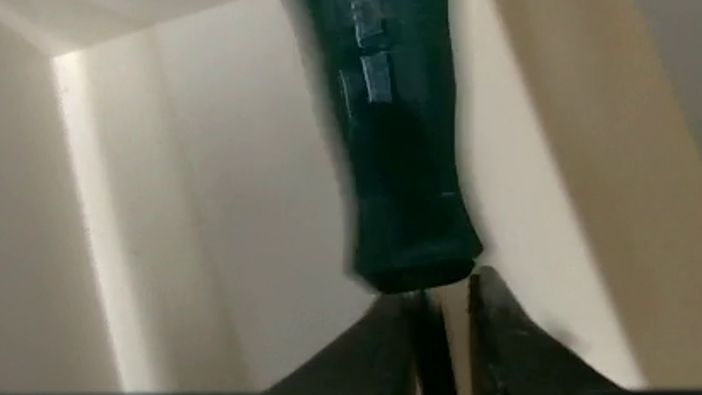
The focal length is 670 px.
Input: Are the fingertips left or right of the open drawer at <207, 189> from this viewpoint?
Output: Right
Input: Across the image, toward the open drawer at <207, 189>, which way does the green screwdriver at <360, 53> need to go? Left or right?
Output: Left
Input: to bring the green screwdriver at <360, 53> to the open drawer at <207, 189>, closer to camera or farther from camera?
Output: Farther
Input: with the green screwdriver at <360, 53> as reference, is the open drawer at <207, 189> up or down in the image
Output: Down
